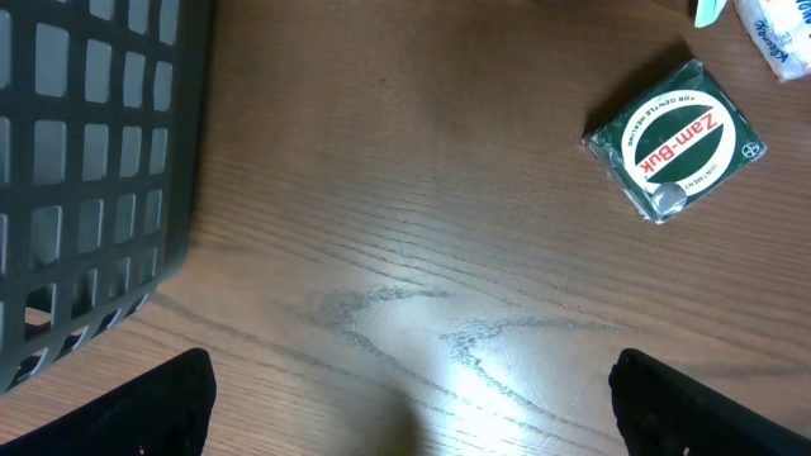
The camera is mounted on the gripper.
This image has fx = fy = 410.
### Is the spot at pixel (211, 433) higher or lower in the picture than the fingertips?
lower

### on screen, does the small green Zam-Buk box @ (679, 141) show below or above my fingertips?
above

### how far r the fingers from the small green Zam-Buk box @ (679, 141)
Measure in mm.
roughly 202 mm

